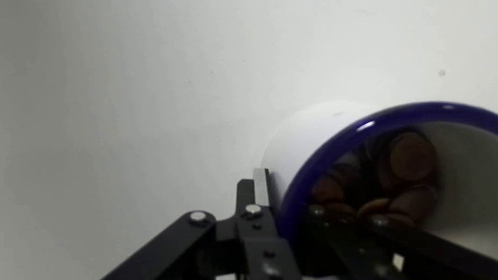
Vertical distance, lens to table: 191 millimeters
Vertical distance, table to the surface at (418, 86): 0 millimeters
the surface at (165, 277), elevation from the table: 101 millimeters
